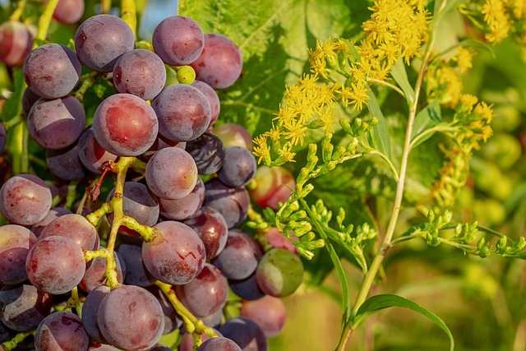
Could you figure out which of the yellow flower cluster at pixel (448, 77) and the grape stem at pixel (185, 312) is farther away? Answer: yellow flower cluster
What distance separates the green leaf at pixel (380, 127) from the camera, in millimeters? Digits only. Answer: 277
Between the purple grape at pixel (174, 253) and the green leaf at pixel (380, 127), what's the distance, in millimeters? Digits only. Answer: 76
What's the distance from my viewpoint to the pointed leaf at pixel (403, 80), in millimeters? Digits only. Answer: 287
